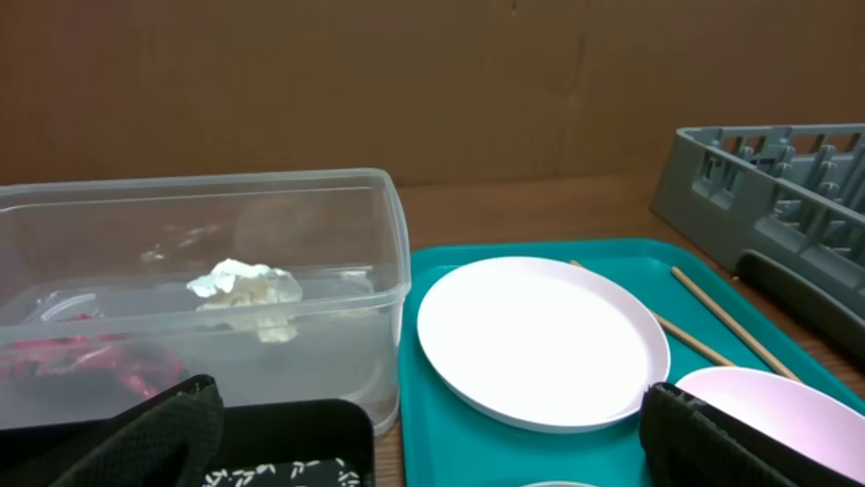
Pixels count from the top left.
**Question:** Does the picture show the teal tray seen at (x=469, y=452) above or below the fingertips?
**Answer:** below

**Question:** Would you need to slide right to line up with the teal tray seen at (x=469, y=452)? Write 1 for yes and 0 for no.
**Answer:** 1

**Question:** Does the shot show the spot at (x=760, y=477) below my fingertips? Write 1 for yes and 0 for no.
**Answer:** 1

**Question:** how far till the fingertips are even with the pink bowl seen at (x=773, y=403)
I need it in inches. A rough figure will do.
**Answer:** 5

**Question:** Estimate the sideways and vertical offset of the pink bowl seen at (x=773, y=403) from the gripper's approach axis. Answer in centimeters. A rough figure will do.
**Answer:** right 20 and down 13

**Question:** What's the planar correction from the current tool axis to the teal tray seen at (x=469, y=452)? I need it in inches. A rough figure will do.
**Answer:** right 1 and down 6

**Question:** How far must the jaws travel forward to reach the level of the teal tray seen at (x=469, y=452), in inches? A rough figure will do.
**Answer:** 4

